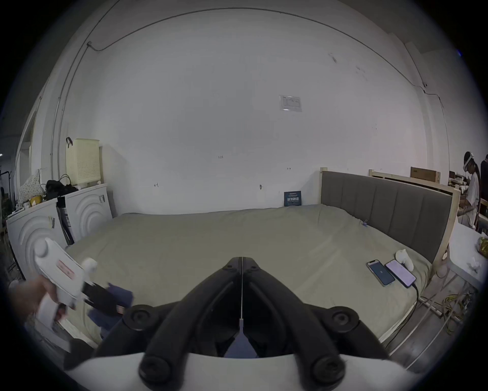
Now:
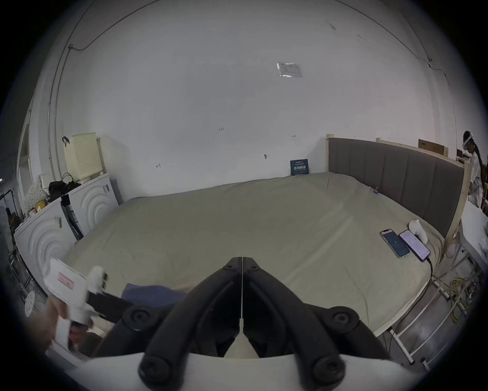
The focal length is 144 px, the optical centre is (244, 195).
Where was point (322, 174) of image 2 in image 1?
[315, 206]
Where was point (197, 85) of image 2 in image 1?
[202, 111]
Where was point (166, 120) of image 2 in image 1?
[169, 141]
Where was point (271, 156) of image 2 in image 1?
[266, 187]
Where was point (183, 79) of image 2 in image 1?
[189, 103]
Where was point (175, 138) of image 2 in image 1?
[175, 161]
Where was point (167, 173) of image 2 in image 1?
[164, 194]
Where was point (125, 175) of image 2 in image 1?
[122, 188]
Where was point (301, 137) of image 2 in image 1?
[296, 170]
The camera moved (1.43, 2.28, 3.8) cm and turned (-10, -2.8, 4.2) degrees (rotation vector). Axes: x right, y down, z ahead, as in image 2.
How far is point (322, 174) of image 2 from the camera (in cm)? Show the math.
In image 1: (315, 206)
Lens distortion: too large to triangulate
Depth by eye: about 108.5 cm
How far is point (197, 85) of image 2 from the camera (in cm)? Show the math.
In image 1: (202, 111)
Lens distortion: too large to triangulate
Depth by eye: about 94.4 cm
